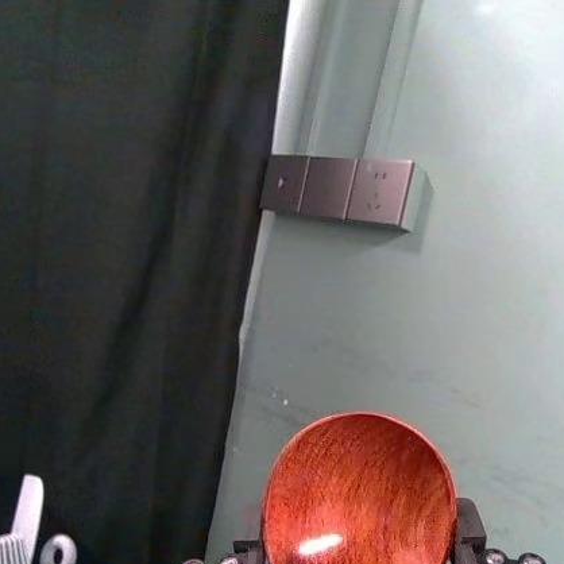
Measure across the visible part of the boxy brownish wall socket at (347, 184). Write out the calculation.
Physical span: about 8.6 cm
Edge pixels: (342, 220), (351, 157)
Apparent span = sqrt((351 - 342)^2 + (220 - 157)^2) = 64 px
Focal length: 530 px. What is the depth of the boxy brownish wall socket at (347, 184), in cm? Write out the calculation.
Depth = focal length * physical span / apparent span = 530 * 8.6 / 64 = 71.2 cm
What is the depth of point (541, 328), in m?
0.617
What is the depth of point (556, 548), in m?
0.596
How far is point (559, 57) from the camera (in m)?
0.613
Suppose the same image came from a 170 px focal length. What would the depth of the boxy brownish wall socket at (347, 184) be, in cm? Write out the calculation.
Depth = focal length * physical span / apparent span = 170 * 8.6 / 64 = 22.8 cm
